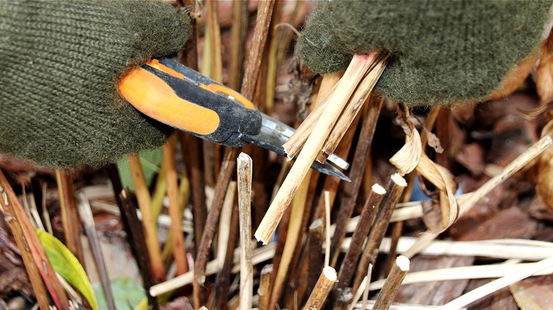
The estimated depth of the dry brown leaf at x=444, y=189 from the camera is 41.1cm.
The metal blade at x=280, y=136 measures 1.7cm across.
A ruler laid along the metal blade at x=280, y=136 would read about 6.9cm.
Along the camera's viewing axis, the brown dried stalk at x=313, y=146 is 35.2cm out.
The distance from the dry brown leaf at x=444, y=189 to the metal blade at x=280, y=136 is 10.6cm.
